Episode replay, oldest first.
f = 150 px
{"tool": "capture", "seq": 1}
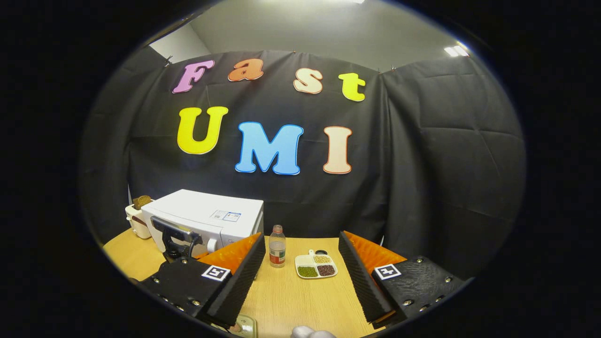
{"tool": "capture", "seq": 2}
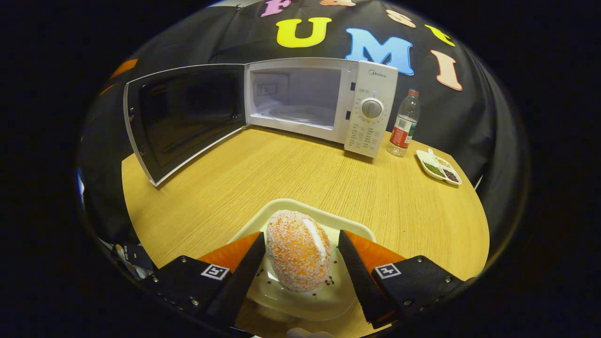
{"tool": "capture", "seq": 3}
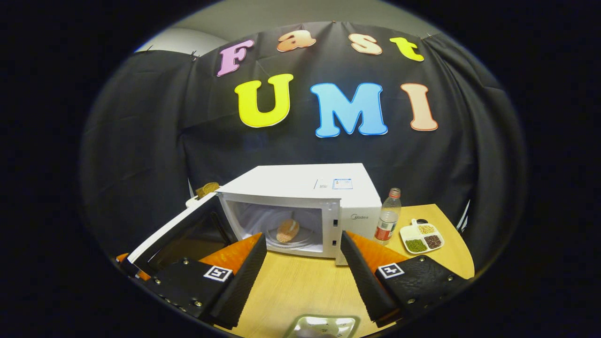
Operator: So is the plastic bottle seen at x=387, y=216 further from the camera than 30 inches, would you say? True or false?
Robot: false
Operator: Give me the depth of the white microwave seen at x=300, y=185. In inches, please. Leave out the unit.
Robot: 13.9
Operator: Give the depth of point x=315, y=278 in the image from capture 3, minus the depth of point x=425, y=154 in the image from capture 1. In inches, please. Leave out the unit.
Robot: -10.6
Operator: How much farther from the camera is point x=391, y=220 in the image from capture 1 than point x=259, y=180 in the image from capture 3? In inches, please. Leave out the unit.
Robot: 10.4
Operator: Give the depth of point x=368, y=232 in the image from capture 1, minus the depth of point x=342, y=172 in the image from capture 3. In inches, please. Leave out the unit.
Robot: 12.4
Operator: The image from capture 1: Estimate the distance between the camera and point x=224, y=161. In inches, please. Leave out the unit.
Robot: 27.1
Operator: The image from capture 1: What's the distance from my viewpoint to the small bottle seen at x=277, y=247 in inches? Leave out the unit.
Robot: 17.1
